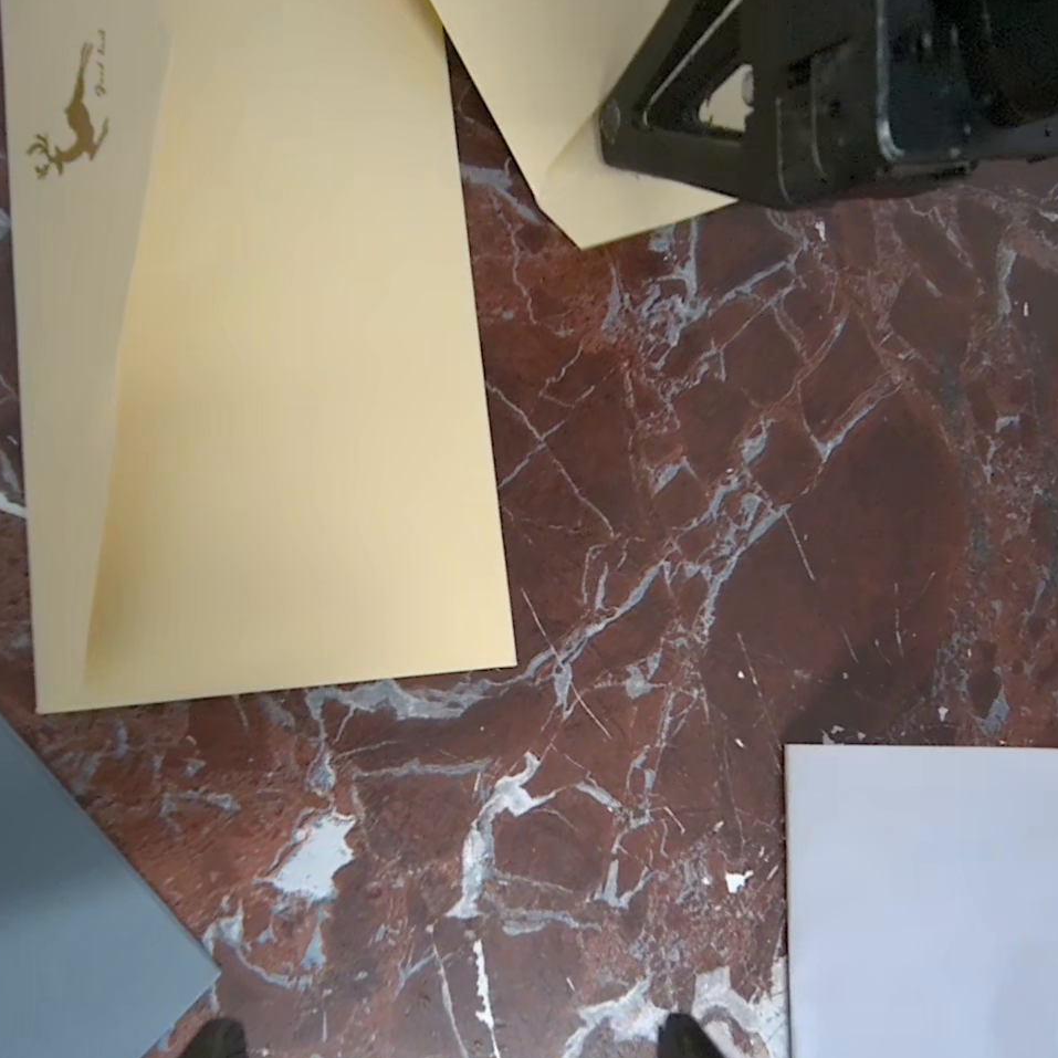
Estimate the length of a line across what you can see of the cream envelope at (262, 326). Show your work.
Actual span ≈ 11.0 cm
Endpoints: (18, 345), (474, 310)
Apparent span = √((474 − 18)² + (345 − 310)²) = 457 px
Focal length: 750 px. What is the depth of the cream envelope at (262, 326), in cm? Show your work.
Depth = focal length × actual span / apparent span = 750 × 11.0 / 457 = 18.1 cm
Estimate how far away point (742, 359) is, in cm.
23.6
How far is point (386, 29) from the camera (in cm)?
20.5
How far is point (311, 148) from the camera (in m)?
0.19
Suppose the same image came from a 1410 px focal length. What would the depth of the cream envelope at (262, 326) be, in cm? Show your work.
Depth = focal length × actual span / apparent span = 1410 × 11.0 / 457 = 33.9 cm
